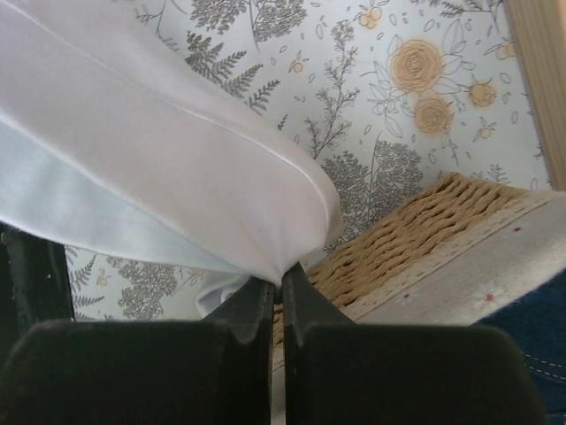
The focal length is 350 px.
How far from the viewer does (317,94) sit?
0.940 ft

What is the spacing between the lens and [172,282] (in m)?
0.334

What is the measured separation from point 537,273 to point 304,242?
77 mm

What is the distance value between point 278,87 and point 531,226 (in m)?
0.221

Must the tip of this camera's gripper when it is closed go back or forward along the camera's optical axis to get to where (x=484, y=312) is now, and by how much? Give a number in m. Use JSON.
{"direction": "back", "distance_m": 0.034}

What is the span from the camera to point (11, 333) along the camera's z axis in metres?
0.373

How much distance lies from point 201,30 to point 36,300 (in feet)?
1.048

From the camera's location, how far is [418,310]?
0.126 meters

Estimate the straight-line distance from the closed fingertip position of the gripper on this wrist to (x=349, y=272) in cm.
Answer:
10.0

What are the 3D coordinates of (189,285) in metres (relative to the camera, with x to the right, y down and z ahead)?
(-0.089, 0.066, 0.331)

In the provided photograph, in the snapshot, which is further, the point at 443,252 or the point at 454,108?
the point at 454,108

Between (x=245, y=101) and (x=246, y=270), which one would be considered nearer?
(x=246, y=270)

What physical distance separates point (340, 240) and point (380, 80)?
13.5 cm

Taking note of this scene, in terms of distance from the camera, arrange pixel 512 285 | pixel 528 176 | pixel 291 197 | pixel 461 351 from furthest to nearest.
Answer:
1. pixel 528 176
2. pixel 291 197
3. pixel 512 285
4. pixel 461 351

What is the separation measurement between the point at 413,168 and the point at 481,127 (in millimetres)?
60

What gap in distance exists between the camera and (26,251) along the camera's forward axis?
35.4cm

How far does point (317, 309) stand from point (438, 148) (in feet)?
0.782

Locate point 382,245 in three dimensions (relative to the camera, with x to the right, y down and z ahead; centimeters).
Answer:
(6.7, 2.0, 23.4)

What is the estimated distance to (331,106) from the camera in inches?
11.28

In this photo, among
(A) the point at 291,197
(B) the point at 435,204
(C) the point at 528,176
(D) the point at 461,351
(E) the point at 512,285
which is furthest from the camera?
(C) the point at 528,176

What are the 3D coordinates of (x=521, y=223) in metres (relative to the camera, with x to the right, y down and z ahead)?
(0.090, 0.003, 0.130)

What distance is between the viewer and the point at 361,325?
1.33 inches

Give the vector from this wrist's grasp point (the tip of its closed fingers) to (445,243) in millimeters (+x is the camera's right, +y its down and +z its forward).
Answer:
(80, -6, 18)

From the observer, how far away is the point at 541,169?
0.271 metres

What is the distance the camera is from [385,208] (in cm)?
29.3

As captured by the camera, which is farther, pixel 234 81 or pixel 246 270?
pixel 234 81

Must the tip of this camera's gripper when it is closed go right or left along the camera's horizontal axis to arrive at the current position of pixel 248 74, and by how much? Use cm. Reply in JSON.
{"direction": "left", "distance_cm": 2.8}
